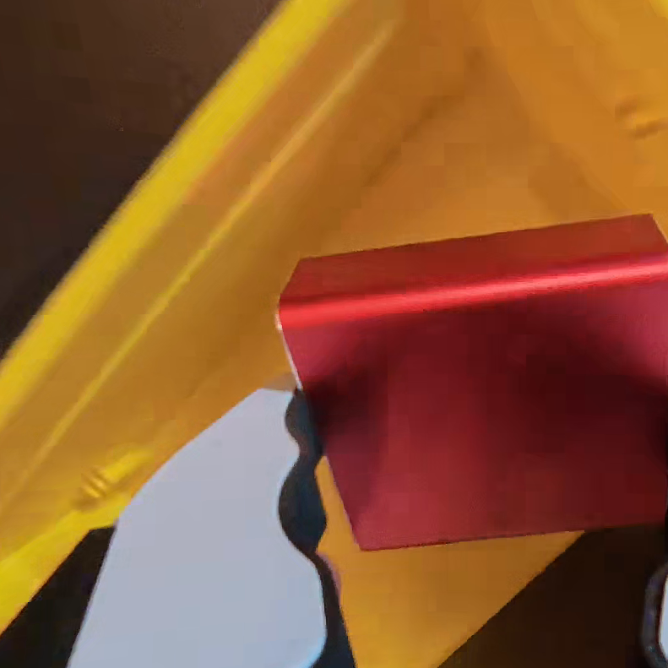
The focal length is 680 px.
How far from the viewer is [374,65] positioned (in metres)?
0.141

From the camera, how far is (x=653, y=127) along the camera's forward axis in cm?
13.6

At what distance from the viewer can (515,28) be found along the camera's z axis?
6.31 inches

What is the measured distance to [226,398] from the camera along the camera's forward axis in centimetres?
23.8

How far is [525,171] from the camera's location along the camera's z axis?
203mm

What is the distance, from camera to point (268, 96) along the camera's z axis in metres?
0.119
